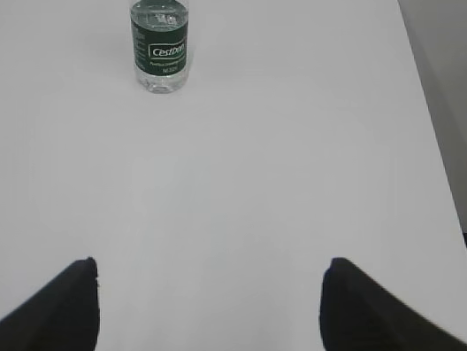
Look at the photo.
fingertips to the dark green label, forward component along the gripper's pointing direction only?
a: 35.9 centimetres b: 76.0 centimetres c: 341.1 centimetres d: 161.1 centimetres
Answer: a
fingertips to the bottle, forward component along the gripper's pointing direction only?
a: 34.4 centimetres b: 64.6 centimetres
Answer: a
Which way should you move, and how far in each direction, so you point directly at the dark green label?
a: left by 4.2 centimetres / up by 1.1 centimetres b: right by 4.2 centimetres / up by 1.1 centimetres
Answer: a
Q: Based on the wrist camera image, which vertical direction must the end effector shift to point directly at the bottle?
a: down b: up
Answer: b
